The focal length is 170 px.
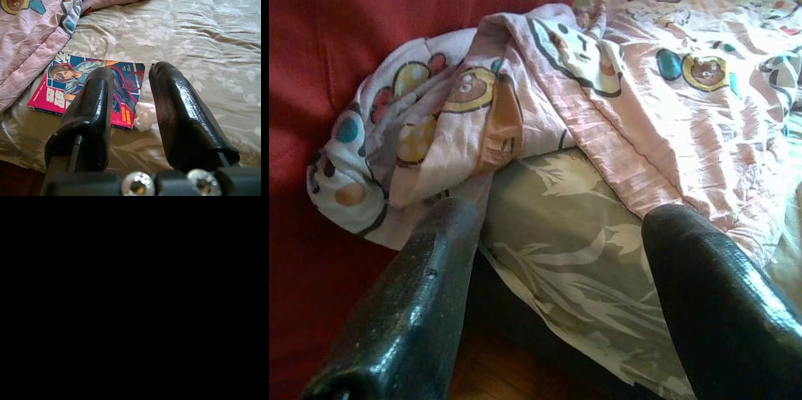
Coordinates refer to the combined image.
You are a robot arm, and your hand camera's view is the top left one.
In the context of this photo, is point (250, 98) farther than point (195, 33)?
No

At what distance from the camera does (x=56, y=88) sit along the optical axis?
328 millimetres

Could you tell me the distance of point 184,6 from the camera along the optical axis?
0.547m

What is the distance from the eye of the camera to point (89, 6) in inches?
19.62

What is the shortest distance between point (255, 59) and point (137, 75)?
0.306 meters

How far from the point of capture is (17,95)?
0.323 m

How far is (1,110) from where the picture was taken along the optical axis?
307 millimetres

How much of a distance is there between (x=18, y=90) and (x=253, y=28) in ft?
2.080

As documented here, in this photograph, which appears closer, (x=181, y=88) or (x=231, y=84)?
(x=181, y=88)

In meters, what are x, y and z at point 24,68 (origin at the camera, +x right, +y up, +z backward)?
(-0.224, 0.059, -0.346)

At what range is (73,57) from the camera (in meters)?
0.376

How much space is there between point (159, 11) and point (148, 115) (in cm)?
38.3

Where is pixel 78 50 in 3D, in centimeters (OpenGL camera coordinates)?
(-13.0, 11.3, -40.8)

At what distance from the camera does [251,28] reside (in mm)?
481

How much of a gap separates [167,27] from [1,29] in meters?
0.429

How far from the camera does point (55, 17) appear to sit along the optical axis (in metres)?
0.415

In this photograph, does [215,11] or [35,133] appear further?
[215,11]
